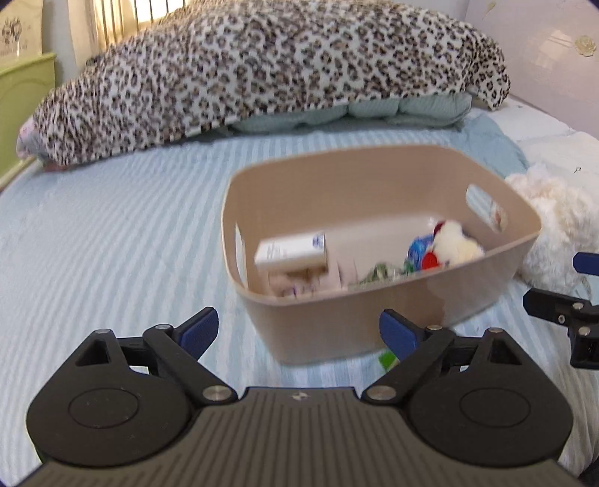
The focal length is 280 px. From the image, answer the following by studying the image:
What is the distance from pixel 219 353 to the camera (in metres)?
0.24

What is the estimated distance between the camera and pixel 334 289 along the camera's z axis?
0.23m

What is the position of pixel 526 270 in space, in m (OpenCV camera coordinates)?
(0.274, 0.032, 0.255)

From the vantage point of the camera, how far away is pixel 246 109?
1.921 feet

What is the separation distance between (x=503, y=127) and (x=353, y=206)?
585 millimetres

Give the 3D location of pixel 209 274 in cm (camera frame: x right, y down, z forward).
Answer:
(-10.7, 3.6, 31.8)

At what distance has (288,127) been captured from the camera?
25.57 inches

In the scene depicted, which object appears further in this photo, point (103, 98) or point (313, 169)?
point (103, 98)

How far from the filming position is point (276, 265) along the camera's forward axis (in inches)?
9.11

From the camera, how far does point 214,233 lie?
1.218 ft

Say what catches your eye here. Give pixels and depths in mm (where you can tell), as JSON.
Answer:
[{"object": "leopard-print blanket", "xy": [262, 71], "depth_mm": 527}, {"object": "beige plastic bin", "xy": [337, 324], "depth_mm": 183}, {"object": "fluffy white plush", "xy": [562, 225]}, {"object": "white box", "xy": [290, 252], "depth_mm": 230}, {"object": "blue packet", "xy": [419, 249]}, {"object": "green scrap", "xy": [388, 360]}]

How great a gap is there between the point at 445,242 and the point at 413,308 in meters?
0.09

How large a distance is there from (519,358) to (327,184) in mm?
292

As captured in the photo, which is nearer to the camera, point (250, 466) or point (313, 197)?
point (250, 466)

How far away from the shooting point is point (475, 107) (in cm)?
64.6

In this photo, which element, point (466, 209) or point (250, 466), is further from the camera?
point (466, 209)

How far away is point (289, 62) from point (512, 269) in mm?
568

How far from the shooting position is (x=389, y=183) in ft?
1.14
